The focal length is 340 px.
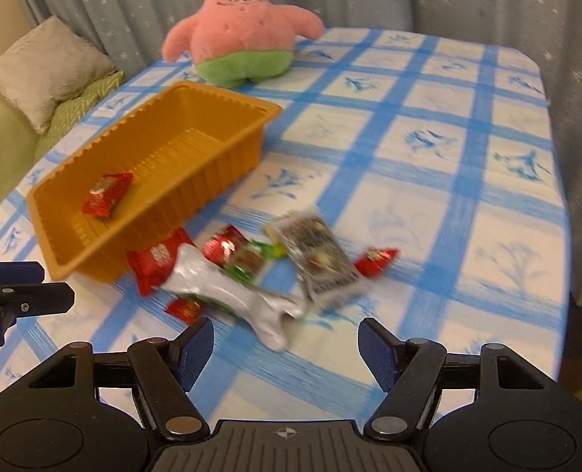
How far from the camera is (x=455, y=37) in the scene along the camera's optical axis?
1.983ft

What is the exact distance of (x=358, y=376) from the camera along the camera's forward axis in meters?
0.220

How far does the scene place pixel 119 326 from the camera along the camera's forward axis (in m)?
0.283

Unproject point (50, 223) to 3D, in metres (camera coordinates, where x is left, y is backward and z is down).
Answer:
(0.273, -0.331, -0.015)

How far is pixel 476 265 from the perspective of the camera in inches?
10.01

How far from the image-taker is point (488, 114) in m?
0.373

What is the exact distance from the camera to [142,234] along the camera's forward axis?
0.308 m

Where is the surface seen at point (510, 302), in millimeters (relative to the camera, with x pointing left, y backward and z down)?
(-167, -226, 50)

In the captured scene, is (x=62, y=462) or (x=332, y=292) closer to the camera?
(x=62, y=462)

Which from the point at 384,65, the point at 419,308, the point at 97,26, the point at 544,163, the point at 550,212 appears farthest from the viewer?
the point at 97,26

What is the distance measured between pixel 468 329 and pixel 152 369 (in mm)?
221

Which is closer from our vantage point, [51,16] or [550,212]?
[550,212]

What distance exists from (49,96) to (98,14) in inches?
14.17

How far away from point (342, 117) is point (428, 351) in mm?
376

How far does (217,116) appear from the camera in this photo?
0.414 meters

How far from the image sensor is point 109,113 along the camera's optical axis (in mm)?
596

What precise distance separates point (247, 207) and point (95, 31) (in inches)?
50.57

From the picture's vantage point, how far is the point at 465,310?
23.3 centimetres

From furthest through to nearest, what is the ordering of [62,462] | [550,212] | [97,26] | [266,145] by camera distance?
[97,26] → [266,145] → [550,212] → [62,462]

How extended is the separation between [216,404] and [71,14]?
155.1 cm

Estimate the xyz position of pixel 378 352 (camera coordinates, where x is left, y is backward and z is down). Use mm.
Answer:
(-28, -105, 37)

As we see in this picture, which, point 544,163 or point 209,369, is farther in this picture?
point 544,163

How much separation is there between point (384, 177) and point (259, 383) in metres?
0.226
